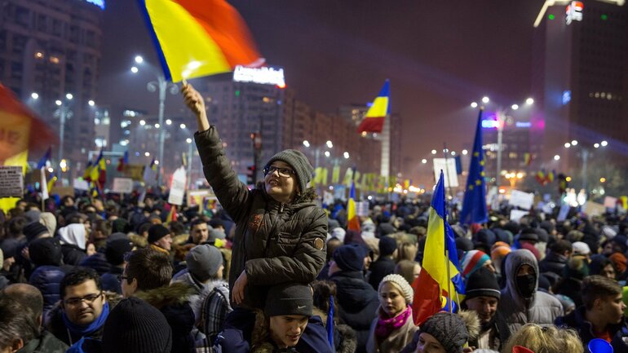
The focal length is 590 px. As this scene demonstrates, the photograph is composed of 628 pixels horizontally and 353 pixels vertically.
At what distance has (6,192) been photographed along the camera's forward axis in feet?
27.1

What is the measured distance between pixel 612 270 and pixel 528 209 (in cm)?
1503

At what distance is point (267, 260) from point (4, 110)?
5432 mm

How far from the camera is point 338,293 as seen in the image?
5648 millimetres

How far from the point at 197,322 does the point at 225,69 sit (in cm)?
188

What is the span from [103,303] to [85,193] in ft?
79.3

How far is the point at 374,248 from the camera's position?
9.06 meters

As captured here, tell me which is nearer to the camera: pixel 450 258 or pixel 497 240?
pixel 450 258

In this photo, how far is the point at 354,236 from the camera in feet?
30.3

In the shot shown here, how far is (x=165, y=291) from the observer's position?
393cm

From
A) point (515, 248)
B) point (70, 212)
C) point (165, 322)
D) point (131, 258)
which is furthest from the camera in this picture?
point (70, 212)

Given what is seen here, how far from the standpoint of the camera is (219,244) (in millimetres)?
7410

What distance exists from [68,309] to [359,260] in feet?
9.40

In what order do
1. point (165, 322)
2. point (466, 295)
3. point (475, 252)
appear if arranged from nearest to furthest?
1. point (165, 322)
2. point (466, 295)
3. point (475, 252)

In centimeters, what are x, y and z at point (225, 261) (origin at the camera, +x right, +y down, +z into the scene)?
(-87, 83, 576)

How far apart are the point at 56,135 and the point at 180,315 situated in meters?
5.71

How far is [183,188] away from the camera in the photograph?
13.2 m

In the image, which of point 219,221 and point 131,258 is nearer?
point 131,258

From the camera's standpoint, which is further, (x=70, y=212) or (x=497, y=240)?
(x=70, y=212)

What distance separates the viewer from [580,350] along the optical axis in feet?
9.97

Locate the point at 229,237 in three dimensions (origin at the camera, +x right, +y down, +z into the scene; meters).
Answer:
(-1.45, 1.05, 10.13)

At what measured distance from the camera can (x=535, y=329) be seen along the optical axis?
3160mm

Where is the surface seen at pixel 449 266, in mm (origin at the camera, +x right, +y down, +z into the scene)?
(1134, 756, 4918)
